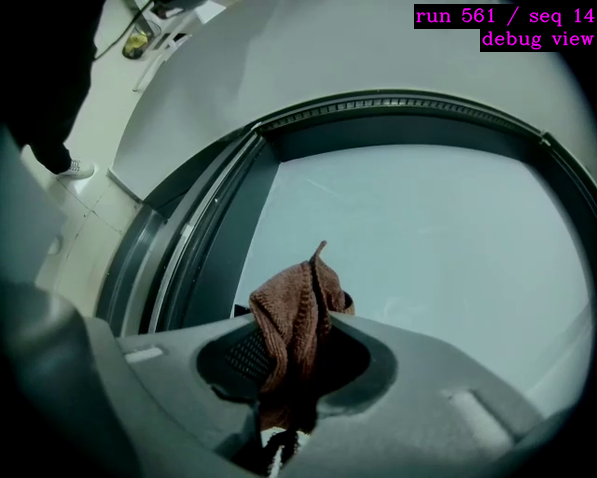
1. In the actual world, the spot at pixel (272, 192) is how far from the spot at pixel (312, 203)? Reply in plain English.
My estimate is 83mm.
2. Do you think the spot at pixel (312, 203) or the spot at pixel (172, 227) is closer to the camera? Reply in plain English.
The spot at pixel (172, 227) is the nearer one.
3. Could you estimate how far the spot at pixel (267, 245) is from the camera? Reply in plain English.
Close to 171mm.
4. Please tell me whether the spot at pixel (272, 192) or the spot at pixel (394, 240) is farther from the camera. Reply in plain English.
The spot at pixel (272, 192).
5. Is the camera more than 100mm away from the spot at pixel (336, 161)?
yes
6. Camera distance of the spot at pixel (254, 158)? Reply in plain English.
It's about 205mm away.
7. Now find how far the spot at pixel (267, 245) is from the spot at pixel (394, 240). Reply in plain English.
About 143mm, straight-line.
